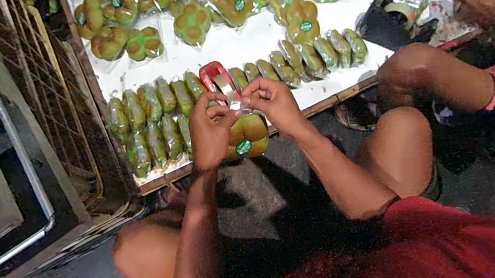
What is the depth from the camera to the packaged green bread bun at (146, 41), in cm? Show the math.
Opposite edges: (125, 47), (163, 46)
Actual span across the view ≈ 11.9 cm
Span in the image = √((163 - 125)² + (47 - 46)²) = 38 px
Focal length ≈ 250 px
Distance from the camera = focal length · actual span / span in the image = 250 · 11.9 / 38 = 78.3 cm
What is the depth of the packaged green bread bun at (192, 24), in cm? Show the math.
Opposite edges: (192, 2), (192, 46)
Actual span across the view ≈ 13.7 cm
Span in the image = 46 - 2 = 44 px
Distance from the camera = focal length · actual span / span in the image = 250 · 13.7 / 44 = 77.8 cm
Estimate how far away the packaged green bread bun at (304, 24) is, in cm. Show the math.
Opposite edges: (302, 0), (302, 43)
Actual span across the view ≈ 13.8 cm
Span in the image = 43 - 0 = 43 px
Distance from the camera = focal length · actual span / span in the image = 250 · 13.8 / 43 = 80.2 cm
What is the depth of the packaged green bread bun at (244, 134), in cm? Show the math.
Opposite edges: (252, 113), (251, 157)
Actual span across the view ≈ 8.5 cm
Span in the image = √((252 - 251)² + (157 - 113)²) = 44 px
Distance from the camera = focal length · actual span / span in the image = 250 · 8.5 / 44 = 48.3 cm
